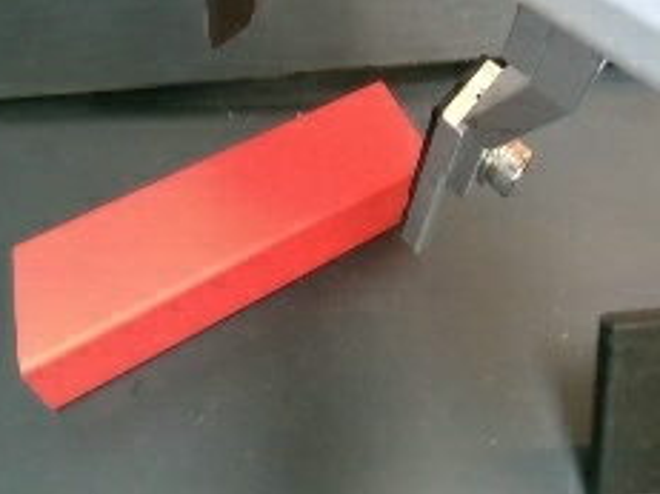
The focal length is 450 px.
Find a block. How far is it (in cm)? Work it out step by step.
Location: (121, 284)
Edge pixels: (19, 335), (417, 136)
Apparent span = √((417 − 19)² + (335 − 136)²) = 445 px
Actual span ≈ 14.7 cm
Depth = focal length × actual span / apparent span = 450 × 14.7 / 445 = 14.9 cm
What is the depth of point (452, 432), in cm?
14.5
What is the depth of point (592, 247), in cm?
17.8
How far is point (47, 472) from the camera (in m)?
0.142
